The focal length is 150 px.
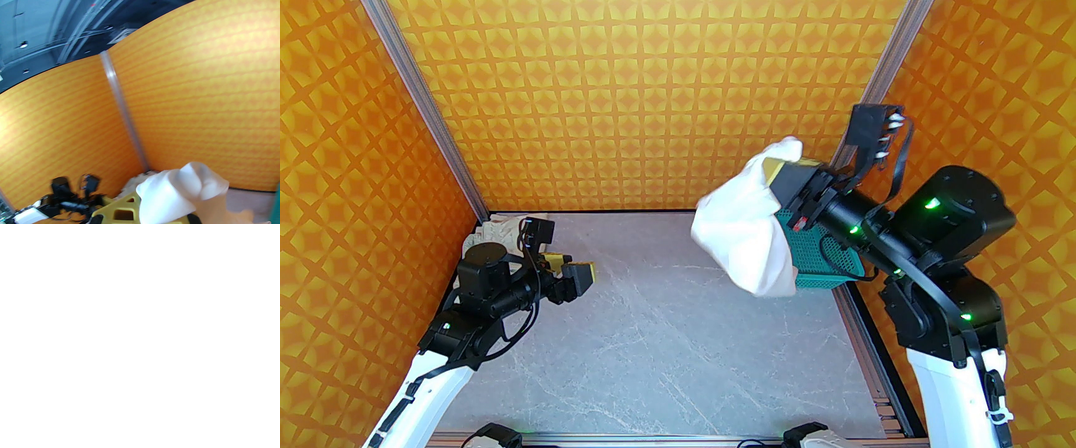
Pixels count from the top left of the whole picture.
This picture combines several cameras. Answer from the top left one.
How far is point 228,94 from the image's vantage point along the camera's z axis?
474mm

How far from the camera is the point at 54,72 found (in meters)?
0.690

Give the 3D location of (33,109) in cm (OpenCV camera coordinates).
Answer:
(-57.0, -5.0, 62.0)

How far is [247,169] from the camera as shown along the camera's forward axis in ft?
1.681

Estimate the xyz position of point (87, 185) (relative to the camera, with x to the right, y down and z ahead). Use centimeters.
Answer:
(-15.3, 19.6, 37.6)

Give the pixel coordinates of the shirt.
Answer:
(179, 190)

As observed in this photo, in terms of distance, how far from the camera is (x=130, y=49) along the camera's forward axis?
71.9 cm

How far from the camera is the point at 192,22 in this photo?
0.444 metres

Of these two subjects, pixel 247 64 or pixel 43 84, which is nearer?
pixel 247 64

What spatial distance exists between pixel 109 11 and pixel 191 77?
3.034m

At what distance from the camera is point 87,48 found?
11.934 ft

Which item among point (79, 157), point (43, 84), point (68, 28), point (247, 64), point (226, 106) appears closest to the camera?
point (247, 64)

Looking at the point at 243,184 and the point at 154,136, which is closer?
the point at 243,184

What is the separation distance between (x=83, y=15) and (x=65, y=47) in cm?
119.4

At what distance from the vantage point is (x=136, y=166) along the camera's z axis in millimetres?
1052

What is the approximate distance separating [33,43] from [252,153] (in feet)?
15.069

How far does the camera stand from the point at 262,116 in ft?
1.295

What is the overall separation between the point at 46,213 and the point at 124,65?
0.817 meters
